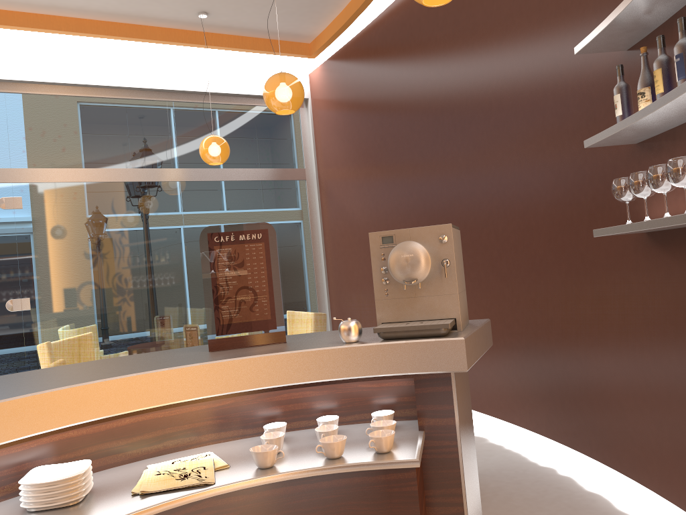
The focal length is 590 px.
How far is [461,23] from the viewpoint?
4575 millimetres

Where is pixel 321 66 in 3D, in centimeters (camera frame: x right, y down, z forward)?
(-26, -227, 704)

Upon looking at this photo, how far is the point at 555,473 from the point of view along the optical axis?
357cm

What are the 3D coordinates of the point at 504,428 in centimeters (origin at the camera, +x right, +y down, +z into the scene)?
(125, 133, 462)

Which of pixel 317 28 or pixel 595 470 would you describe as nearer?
pixel 595 470

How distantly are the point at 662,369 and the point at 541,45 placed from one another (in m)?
2.03

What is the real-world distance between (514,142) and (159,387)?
315cm

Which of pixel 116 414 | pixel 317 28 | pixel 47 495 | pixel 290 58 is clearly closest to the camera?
pixel 47 495

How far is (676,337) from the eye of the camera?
2.63 m

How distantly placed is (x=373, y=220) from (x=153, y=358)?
4.47 meters

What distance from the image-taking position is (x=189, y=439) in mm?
1833

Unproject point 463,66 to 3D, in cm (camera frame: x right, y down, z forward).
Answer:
(94, -148, 460)

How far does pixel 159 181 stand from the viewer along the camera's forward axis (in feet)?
21.3

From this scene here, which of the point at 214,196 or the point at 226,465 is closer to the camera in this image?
the point at 226,465

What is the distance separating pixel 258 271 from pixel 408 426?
70 cm

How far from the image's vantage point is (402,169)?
18.5 feet

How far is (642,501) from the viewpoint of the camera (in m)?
3.07

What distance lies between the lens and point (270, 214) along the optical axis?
279 inches

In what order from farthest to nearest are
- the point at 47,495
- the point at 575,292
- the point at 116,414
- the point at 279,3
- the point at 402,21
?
the point at 279,3
the point at 402,21
the point at 575,292
the point at 116,414
the point at 47,495

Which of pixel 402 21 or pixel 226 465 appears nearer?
pixel 226 465

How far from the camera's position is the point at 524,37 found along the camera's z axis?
12.5 feet

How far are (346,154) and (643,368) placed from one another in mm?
4334

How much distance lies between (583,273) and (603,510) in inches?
49.3
